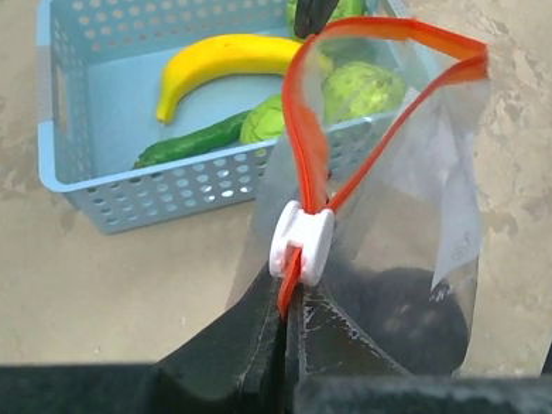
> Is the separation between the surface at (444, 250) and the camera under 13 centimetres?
no
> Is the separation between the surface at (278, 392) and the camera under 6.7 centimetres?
no
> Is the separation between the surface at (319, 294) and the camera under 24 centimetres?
yes
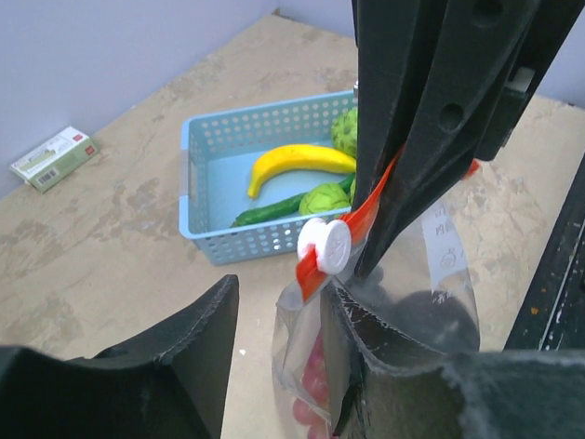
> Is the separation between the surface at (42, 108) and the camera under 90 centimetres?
yes
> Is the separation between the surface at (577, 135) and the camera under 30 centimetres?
no
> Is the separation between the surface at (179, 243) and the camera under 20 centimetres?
no
